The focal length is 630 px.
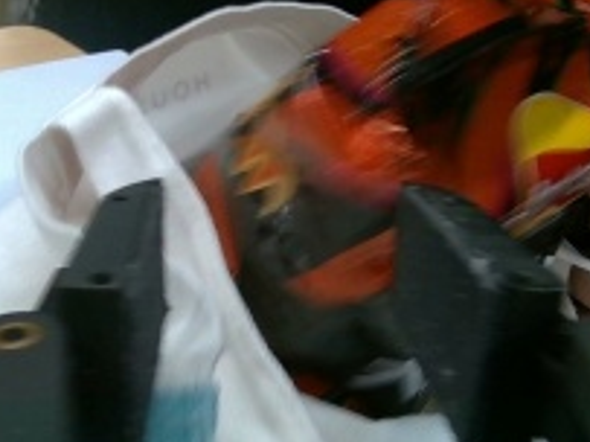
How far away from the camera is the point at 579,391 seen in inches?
2.82

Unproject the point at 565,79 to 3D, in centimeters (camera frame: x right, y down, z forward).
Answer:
(7.2, -3.8, 18.0)

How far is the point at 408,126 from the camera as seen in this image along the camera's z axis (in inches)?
6.75

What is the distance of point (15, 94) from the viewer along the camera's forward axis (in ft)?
1.272

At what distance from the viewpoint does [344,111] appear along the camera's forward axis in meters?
0.175

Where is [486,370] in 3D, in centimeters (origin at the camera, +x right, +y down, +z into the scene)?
(2.4, 1.9, 8.4)

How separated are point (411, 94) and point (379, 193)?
0.027 meters

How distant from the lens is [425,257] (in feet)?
0.334

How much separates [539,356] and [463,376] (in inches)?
0.42

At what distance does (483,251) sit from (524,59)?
10.2cm

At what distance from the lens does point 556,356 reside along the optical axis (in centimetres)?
8.0

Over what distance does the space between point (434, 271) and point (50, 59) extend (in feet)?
1.521

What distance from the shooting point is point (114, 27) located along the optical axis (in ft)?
4.756

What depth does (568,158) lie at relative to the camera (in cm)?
18.4

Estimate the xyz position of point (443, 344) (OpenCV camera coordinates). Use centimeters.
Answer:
(2.1, 1.8, 9.5)

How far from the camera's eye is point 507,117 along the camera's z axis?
7.00 inches

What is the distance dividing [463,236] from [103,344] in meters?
0.052
